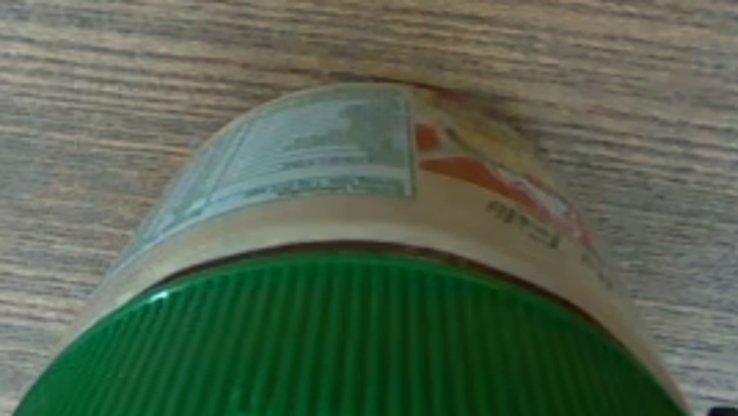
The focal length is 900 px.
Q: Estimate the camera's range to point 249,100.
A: 0.130 m
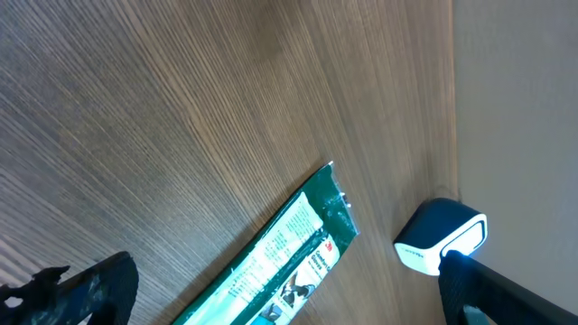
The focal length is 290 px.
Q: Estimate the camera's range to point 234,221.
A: 0.257 m
